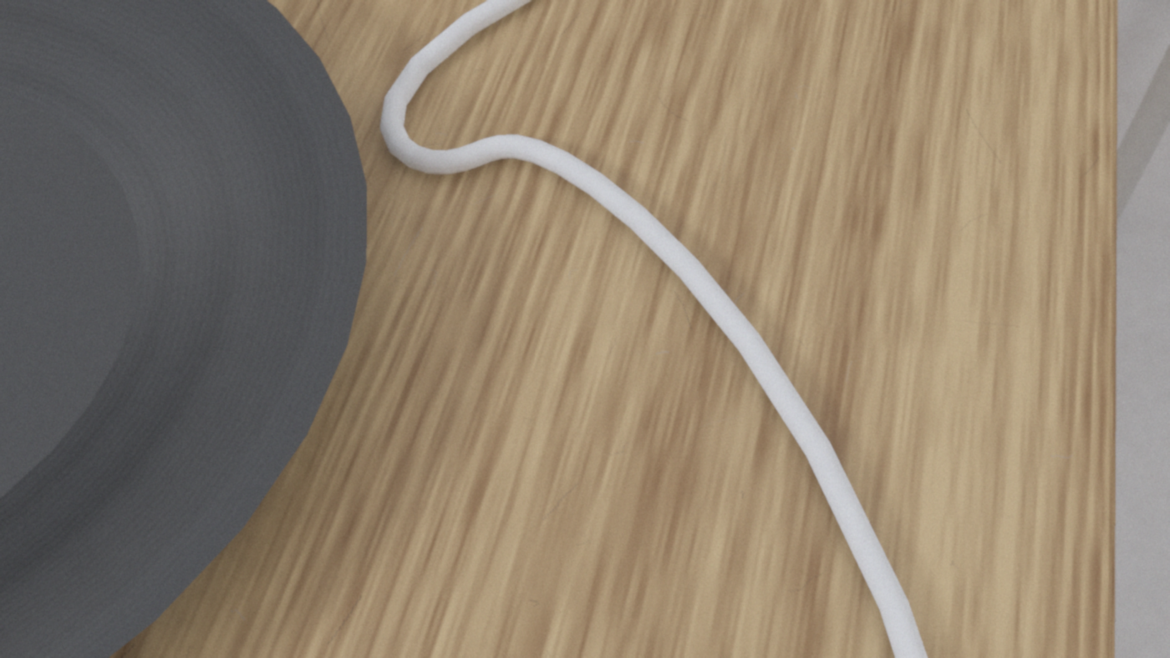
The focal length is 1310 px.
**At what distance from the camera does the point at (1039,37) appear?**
354 mm

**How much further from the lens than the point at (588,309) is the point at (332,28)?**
55 mm

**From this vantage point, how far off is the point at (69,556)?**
245 mm

